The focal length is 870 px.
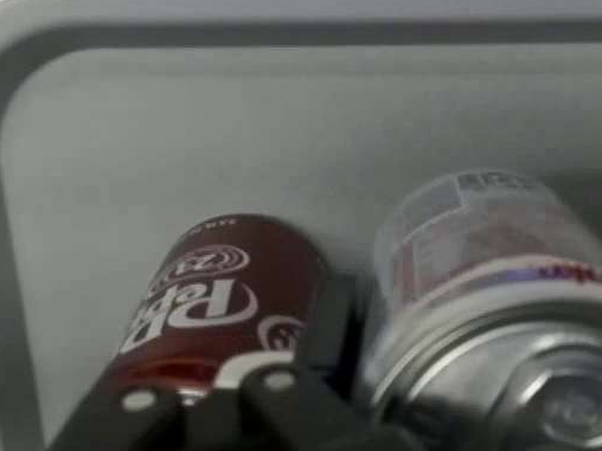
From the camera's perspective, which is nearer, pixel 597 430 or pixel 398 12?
pixel 597 430

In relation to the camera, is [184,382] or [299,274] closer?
[184,382]

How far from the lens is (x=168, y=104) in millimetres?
269

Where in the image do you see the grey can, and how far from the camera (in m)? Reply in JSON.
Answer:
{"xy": [562, 399], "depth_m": 0.117}

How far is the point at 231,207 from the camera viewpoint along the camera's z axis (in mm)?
280

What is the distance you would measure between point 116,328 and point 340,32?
0.126 metres

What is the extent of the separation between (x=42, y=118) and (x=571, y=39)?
0.162m

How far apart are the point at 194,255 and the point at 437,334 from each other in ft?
0.473

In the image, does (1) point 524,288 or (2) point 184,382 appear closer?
(1) point 524,288

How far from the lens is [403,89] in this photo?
262mm

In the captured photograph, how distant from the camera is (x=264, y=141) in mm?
271

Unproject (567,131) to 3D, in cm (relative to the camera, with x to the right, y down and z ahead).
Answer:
(8.1, -2.9, 26.3)

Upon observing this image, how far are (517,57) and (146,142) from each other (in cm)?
11.6

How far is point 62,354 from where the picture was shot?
30.3 centimetres

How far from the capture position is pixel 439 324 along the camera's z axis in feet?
0.393

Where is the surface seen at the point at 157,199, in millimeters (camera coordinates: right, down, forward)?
(-46, -8, 280)

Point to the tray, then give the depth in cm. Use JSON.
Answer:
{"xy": [312, 96], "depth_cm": 26.5}

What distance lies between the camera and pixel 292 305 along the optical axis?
23.1cm

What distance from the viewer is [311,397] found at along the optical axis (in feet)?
0.390
